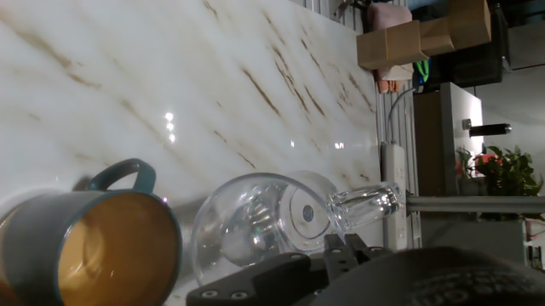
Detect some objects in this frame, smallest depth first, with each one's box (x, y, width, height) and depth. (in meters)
- gray mug: [0, 159, 182, 147], 0.306 m
- cardboard box: [448, 0, 43, 50], 0.640 m
- cardboard box: [421, 17, 35, 40], 0.675 m
- cardboard box: [357, 20, 71, 50], 0.713 m
- pink cloth: [368, 3, 44, 91], 0.800 m
- white power strip: [382, 144, 26, 107], 0.812 m
- green potted plant: [458, 146, 87, 75], 1.910 m

